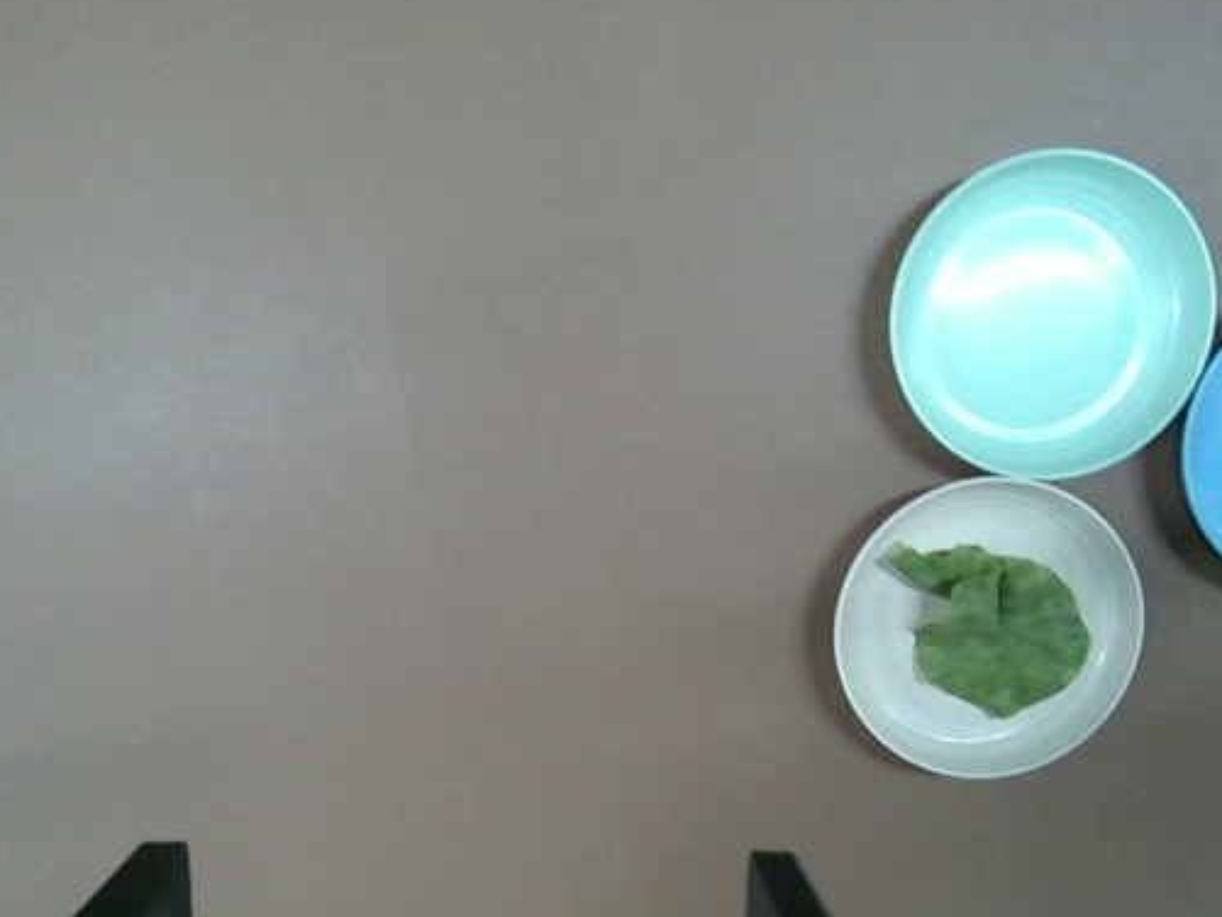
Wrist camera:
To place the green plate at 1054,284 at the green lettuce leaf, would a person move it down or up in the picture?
Down.
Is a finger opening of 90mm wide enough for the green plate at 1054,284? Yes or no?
No.
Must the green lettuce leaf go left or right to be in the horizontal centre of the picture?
Left.
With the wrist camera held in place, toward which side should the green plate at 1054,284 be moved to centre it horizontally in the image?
Left.
